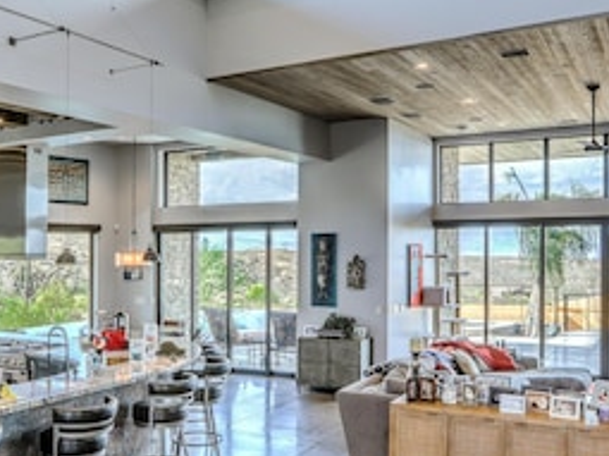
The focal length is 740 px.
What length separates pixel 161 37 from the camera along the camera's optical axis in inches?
276

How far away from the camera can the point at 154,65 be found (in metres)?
6.84

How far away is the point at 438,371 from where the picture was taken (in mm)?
6415

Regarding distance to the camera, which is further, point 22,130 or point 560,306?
point 560,306

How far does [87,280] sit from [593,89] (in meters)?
8.08

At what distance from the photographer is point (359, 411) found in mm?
6836

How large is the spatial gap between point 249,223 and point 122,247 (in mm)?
2480

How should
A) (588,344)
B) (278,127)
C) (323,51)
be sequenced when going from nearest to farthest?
(323,51) → (278,127) → (588,344)

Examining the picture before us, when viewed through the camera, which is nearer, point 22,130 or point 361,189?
point 22,130

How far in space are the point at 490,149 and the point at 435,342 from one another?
4.19 m

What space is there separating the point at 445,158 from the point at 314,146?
3.08 metres

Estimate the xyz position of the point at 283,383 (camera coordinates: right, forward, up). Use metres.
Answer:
(-0.38, 11.32, -2.34)

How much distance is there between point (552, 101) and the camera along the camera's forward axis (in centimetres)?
966

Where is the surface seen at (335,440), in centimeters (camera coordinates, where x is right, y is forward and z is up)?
(29, 798, -224)

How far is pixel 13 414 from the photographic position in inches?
193

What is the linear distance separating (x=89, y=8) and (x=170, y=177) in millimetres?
6778

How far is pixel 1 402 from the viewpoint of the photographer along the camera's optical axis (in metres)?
4.75

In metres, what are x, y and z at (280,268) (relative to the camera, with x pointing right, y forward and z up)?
(-0.44, 12.08, -0.65)

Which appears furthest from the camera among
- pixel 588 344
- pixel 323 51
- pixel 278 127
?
pixel 588 344

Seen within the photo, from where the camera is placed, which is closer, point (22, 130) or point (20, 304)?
point (22, 130)

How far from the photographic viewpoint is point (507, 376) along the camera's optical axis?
8.24 m

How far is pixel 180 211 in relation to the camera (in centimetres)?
1252

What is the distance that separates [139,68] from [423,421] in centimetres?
392
